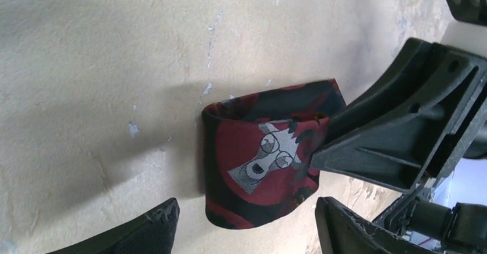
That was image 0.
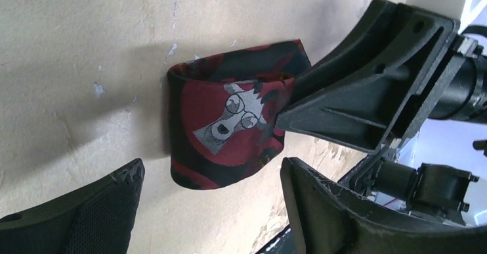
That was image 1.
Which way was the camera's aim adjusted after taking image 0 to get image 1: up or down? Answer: down
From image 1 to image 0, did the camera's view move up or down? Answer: up
